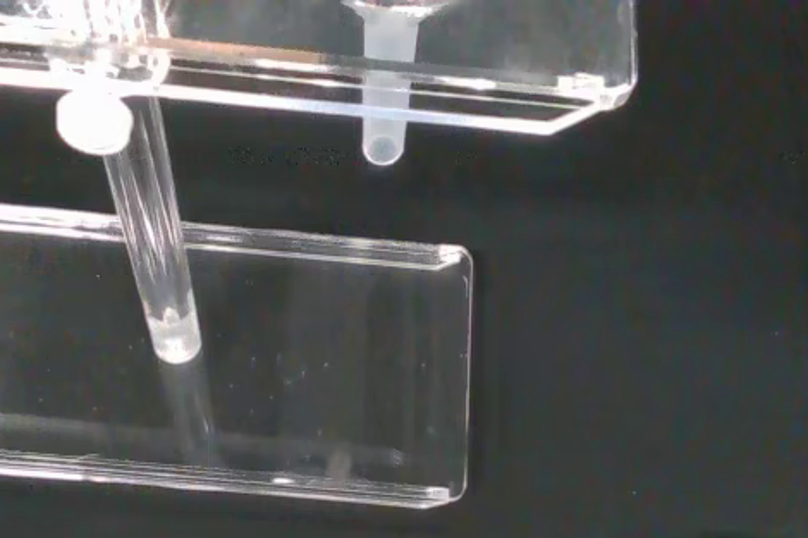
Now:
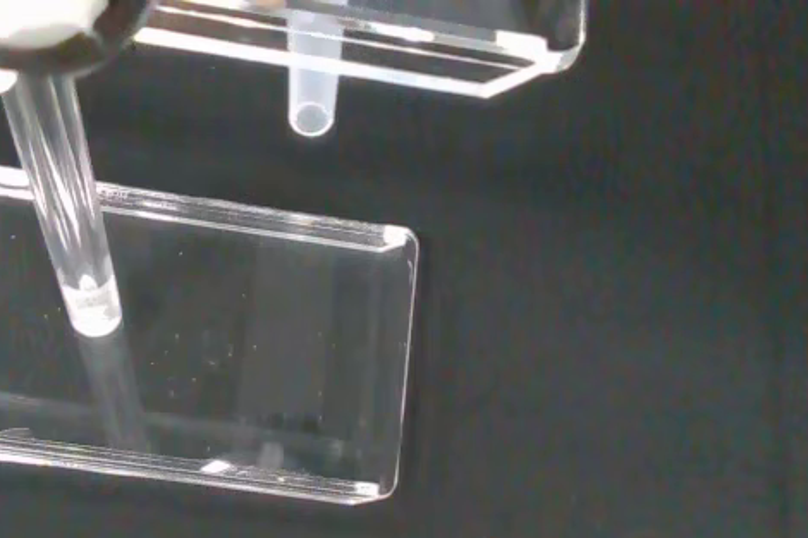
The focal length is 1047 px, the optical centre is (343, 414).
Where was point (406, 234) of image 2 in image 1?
[460, 252]
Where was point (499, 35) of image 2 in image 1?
[559, 80]
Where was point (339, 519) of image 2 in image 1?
[413, 523]
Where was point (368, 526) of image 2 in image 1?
[440, 528]
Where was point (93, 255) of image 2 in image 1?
[177, 288]
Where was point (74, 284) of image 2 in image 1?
[159, 316]
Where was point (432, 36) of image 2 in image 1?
[495, 84]
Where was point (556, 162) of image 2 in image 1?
[597, 176]
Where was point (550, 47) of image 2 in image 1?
[607, 88]
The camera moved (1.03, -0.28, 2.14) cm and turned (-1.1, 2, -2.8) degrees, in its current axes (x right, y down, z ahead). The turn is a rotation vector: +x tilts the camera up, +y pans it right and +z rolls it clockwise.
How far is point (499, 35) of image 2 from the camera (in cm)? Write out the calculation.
In image 1: (559, 80)
Lens distortion: small
Corrected for the turn = (559, 80) rotated by (1.1, -2, 2.8) degrees = (539, 70)
Shift in x = 539 - 499 = 40 px
Pixels from centre = 539 - 343 = 196 px
Depth = (focal length × move right - pixels from centre × move ahead) / shift = (1047 × 1.03 - 196 × 2.14) / 40 = (1078.41 - 419.44) / 40 = 658.97 / 40 = 16.5 cm
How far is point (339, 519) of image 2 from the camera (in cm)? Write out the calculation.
In image 1: (413, 523)
Lens distortion: small
Corrected for the turn = (413, 523) rotated by (1.1, -2, 2.8) degrees = (371, 505)
Shift in x = 371 - 339 = 32 px
Pixels from centre = 371 - 343 = 28 px
Depth = (focal length × move right - pixels from centre × move ahead) / shift = (1047 × 1.03 - 28 × 2.14) / 32 = (1078.41 - 59.92) / 32 = 1018.49 / 32 = 31.8 cm
